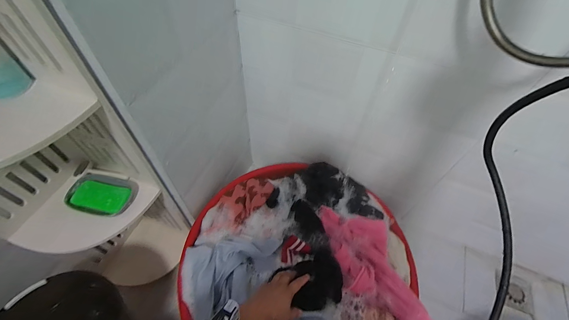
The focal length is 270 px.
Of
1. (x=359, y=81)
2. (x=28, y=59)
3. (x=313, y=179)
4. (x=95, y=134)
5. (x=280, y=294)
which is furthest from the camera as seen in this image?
(x=313, y=179)

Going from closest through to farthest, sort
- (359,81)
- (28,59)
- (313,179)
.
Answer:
1. (28,59)
2. (359,81)
3. (313,179)

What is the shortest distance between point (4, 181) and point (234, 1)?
55.3 centimetres

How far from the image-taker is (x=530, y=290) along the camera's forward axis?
33.09 inches

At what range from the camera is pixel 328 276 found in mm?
605

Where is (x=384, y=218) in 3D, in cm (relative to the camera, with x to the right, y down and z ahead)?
(27.0, 15.9, 71.7)

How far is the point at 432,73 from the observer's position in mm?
511

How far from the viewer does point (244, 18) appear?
595 mm

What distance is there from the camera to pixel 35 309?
0.59m

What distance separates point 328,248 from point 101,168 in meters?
0.57

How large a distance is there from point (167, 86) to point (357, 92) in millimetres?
408

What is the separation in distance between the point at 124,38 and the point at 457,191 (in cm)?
100.1

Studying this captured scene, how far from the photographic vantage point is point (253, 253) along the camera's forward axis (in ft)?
2.14

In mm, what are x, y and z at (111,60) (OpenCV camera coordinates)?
(-229, -132, 353)

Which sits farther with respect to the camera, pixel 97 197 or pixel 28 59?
pixel 97 197

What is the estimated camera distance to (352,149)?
769mm

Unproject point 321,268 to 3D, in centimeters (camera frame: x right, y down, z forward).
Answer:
(8.8, 25.5, 62.3)

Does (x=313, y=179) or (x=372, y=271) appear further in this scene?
(x=313, y=179)

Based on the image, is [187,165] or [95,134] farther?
[187,165]

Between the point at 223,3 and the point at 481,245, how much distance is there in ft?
3.34

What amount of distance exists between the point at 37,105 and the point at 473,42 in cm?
69.5

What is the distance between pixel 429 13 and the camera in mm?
441

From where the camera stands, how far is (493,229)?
84.6 centimetres
